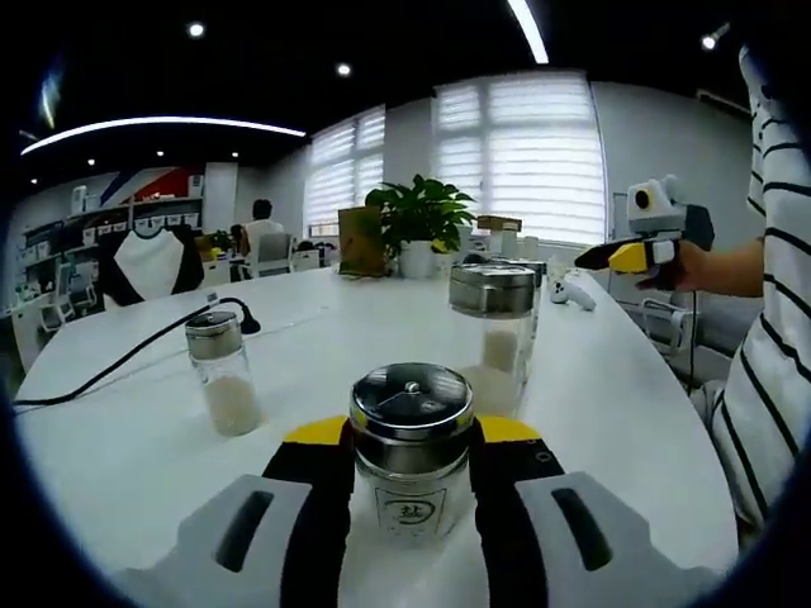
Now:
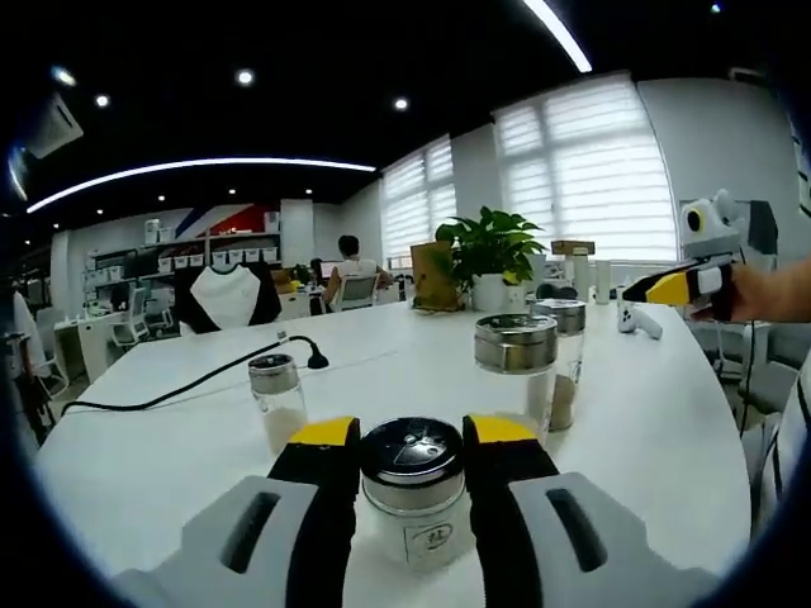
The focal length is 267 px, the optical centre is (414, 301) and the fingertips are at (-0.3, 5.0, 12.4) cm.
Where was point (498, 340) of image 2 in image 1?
[479, 281]
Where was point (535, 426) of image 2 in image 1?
[507, 377]
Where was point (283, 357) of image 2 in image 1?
[224, 314]
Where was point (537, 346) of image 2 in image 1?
[518, 290]
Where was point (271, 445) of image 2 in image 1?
[214, 421]
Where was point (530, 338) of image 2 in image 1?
[511, 281]
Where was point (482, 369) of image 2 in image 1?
[457, 312]
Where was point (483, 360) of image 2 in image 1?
[459, 303]
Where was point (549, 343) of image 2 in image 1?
[528, 289]
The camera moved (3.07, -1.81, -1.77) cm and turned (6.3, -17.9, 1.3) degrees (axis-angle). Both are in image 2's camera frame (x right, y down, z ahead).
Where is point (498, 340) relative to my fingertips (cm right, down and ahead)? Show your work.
Match in image 1: (479, 281)
Lens distortion: small
Without the rotation = (479, 281) rotated by (-6.3, 17.9, -1.3) degrees = (578, 307)
Shift in x = 578 - 498 = 80 px
Pixels from centre = 578 - 414 = 164 px
Depth = (focal length * move right - pixels from centre * move ahead) / shift = (267 * 3.07 - 164 * (-1.77)) / 80 = (819.69 - (-290.28)) / 80 = 1109.97 / 80 = 13.9 cm
Right of the camera ~ 4.6 cm
Down from the camera ~ 2.1 cm
From the fingertips = (right, down, depth) - fingertips = (4.6, 2.1, 13.9) - (-0.3, 5.0, 12.4) = (4.9, -2.9, 1.5) cm
If I closed now, would that point be between the fingertips? no
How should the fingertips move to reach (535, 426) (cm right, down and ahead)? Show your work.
Match in image 1: (507, 377)
Lens distortion: too large to triangulate
Depth ~ 14.0 cm
Right of the camera ~ 7.5 cm
Down from the camera ~ 7.8 cm
From the fingertips = (right, down, depth) - fingertips = (7.5, 7.8, 14.0) - (-0.3, 5.0, 12.4) = (7.8, 2.8, 1.6) cm
If I closed now, would that point be between the fingertips? no
